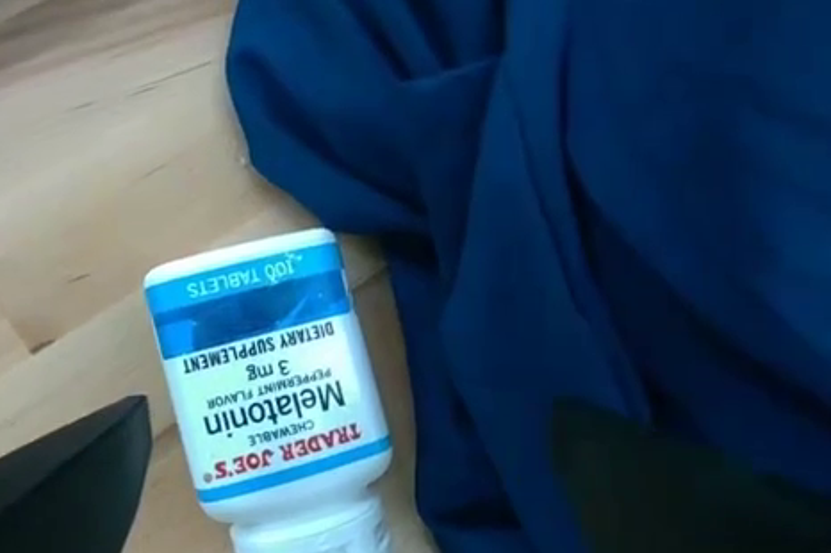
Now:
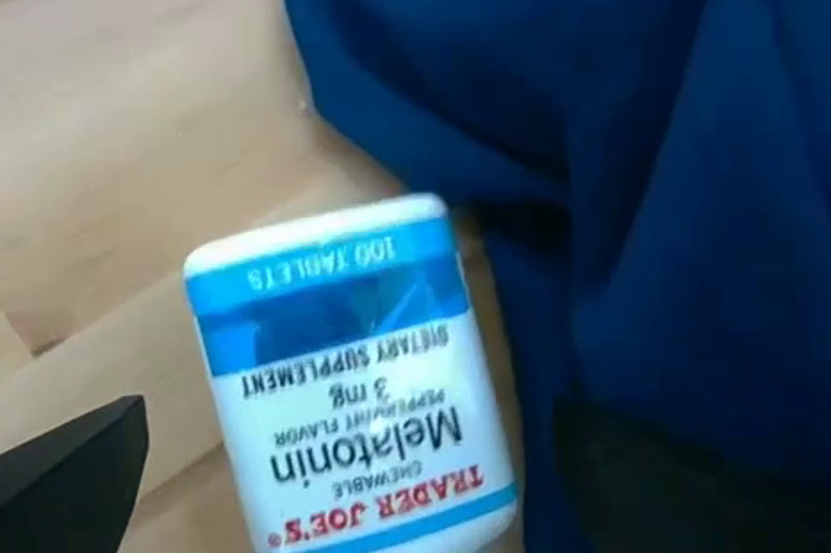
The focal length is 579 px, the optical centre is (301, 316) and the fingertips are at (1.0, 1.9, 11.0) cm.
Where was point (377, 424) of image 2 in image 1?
[280, 392]
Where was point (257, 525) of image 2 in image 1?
[195, 466]
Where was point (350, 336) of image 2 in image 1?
[261, 329]
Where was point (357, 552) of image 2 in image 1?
[267, 485]
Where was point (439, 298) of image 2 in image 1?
[327, 302]
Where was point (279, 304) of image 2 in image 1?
[209, 306]
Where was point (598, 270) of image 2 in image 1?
[451, 282]
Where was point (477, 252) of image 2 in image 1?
[378, 270]
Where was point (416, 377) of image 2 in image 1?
[309, 359]
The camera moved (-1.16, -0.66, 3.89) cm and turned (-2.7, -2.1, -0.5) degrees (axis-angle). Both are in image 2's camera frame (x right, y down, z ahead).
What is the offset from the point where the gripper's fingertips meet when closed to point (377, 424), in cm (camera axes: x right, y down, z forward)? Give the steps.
In image 1: (280, 392)
Lens distortion: small
Corrected for the turn = (280, 392) rotated by (2.7, 2.1, 0.5) degrees = (301, 364)
Shift in x = 301 - 377 = -76 px
Pixels from centre = 301 - 301 = 0 px
Depth = (focal length × move right - pixels from centre × move ahead) / shift = (579 × (-1.16) - 0 × 3.89) / (-76) = (-671.64 - 0) / (-76) = -671.64 / (-76) = 8.8 cm
Right of the camera = (x - centre x) × depth / focal length = (377 - 301) × 8.8 / 579 = 1.2 cm
Down from the camera = (y - centre y) × depth / focal length = (424 - 316) × 8.8 / 579 = 1.6 cm
From the fingertips = (right, down, depth) - fingertips = (1.2, 1.6, 8.8) - (1.0, 1.9, 11.0) = (0.2, -0.3, -2.2) cm
Would the fingertips close on that exact spot? yes
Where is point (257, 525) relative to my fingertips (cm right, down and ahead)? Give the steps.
In image 1: (195, 466)
Lens distortion: small
Corrected for the turn = (195, 466) rotated by (2.7, 2.1, 0.5) degrees = (217, 436)
Shift in y = 436 - 525 = -89 px
Pixels from centre = 436 - 316 = 120 px
Depth = (focal length × move down - pixels from centre × move ahead) / shift = (579 × (-0.66) - 120 × 3.89) / (-89) = (-382.14 - 466.8) / (-89) = -848.94 / (-89) = 9.5 cm
Right of the camera = (x - centre x) × depth / focal length = (257 - 301) × 9.5 / 579 = -0.7 cm
Down from the camera = (y - centre y) × depth / focal length = (525 - 316) × 9.5 / 579 = 3.4 cm
From the fingertips = (right, down, depth) - fingertips = (-0.7, 3.4, 9.5) - (1.0, 1.9, 11.0) = (-1.7, 1.5, -1.5) cm
Would the fingertips close on that exact spot? yes
